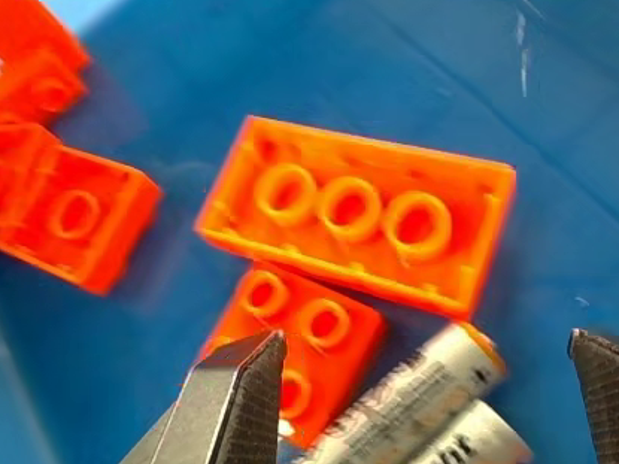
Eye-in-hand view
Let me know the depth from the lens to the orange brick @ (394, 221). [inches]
4.9 in from the camera.
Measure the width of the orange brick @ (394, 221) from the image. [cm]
The orange brick @ (394, 221): about 3.2 cm.
